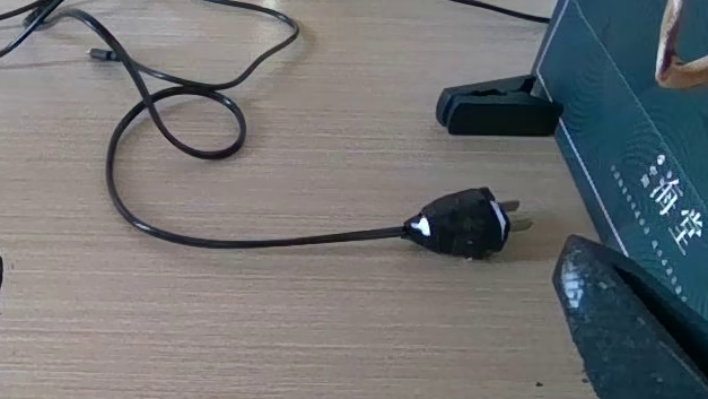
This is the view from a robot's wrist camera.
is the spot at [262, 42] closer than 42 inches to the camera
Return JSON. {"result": true}
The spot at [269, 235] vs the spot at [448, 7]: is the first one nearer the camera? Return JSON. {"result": true}
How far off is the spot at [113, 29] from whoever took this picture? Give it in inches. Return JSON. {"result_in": 18.2}
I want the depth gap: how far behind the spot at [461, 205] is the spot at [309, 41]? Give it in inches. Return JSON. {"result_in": 5.5}
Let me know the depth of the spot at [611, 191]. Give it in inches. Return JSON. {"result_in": 14.2}
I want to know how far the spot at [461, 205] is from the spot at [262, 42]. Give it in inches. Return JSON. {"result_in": 7.7}
